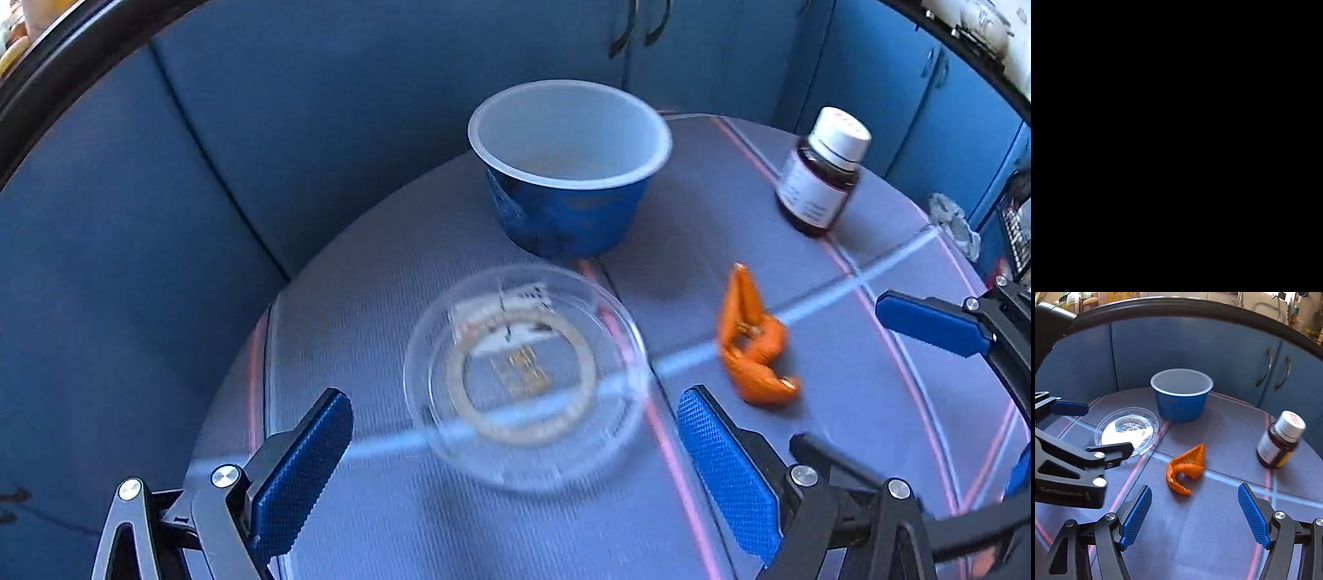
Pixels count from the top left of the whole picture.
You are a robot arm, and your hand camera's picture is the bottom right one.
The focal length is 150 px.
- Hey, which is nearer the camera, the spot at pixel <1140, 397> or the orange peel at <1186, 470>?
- The orange peel at <1186, 470>
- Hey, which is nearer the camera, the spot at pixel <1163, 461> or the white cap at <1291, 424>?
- The white cap at <1291, 424>
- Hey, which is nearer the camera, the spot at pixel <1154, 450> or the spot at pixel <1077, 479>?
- The spot at pixel <1077, 479>
